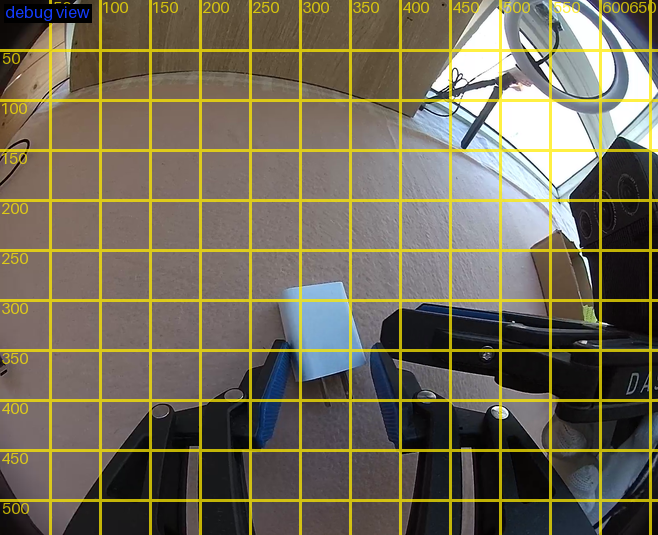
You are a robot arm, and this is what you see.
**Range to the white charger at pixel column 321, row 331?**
I'd estimate 118 mm.

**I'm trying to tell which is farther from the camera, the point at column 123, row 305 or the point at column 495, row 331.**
Probably the point at column 123, row 305.

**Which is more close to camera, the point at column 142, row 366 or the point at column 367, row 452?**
Should be the point at column 142, row 366.

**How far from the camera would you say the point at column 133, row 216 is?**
It's roughly 125 mm from the lens.

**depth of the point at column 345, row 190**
It's 198 mm away.

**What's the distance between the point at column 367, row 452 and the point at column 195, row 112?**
Roughly 309 mm.

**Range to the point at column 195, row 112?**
Approximately 177 mm.

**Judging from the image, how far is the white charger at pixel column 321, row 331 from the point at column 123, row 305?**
I get 112 mm.

